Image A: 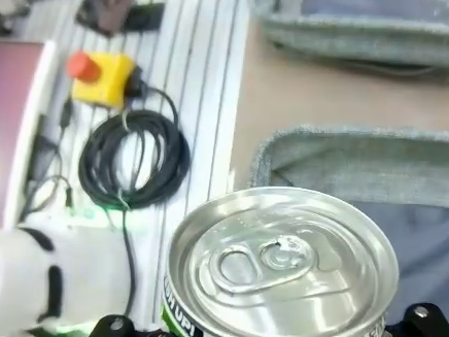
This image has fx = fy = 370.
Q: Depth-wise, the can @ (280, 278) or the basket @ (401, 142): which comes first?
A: The can.
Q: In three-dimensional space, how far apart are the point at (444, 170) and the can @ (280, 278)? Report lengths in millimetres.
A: 243 millimetres.
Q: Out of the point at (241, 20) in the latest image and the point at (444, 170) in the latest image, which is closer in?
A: The point at (444, 170) in the latest image.
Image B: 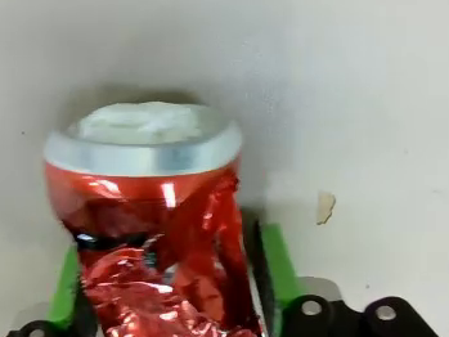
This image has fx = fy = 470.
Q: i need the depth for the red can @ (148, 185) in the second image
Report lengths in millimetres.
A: 110 millimetres.
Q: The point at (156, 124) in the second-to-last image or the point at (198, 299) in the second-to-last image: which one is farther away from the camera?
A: The point at (156, 124) in the second-to-last image.
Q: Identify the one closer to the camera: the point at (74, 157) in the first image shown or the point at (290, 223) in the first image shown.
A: The point at (290, 223) in the first image shown.
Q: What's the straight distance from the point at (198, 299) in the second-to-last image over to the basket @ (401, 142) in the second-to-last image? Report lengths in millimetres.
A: 204 millimetres.
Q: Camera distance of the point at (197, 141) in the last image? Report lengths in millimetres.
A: 114 millimetres.
